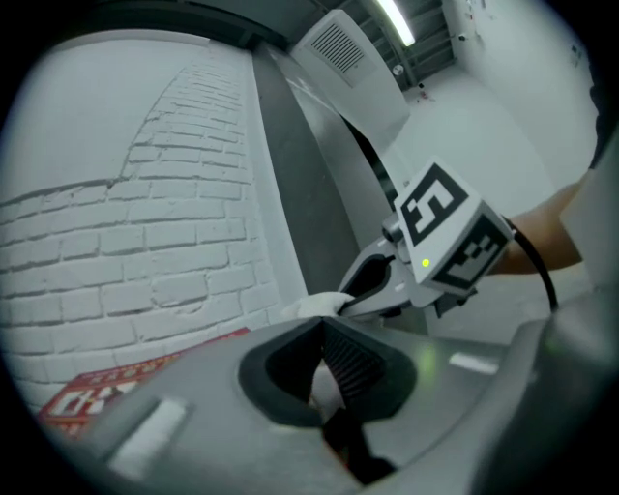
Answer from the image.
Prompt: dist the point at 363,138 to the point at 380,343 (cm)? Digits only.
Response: 320.2

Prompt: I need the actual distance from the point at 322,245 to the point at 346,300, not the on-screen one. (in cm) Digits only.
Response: 17.9

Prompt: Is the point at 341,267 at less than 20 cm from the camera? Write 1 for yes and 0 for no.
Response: 0

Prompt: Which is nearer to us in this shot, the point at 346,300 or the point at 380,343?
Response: point at 380,343

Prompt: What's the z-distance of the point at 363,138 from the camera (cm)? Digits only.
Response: 232.4

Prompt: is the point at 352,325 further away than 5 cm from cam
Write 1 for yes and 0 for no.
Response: 1

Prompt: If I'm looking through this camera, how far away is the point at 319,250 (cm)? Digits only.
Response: 35.1

